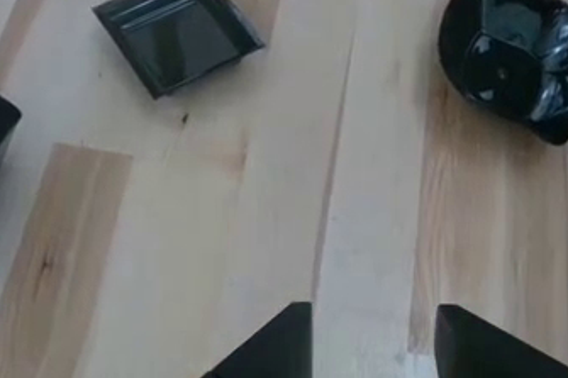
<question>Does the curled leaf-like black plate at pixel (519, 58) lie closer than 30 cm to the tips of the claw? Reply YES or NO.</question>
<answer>YES</answer>
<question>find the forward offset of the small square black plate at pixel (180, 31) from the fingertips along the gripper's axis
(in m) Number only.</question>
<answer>0.20</answer>
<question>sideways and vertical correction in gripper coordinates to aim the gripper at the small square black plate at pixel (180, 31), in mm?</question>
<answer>84 to the left; 55 up</answer>
